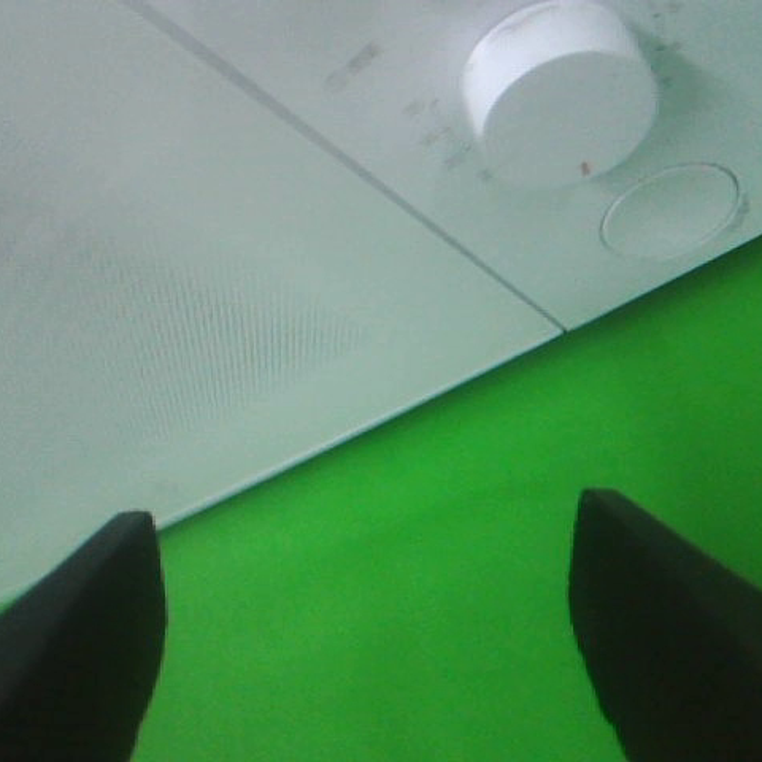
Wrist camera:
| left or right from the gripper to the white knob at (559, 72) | right |
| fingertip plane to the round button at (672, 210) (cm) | 9.5 |
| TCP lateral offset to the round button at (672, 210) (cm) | right 8.3 |
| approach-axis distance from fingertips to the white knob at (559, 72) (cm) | 5.6 |
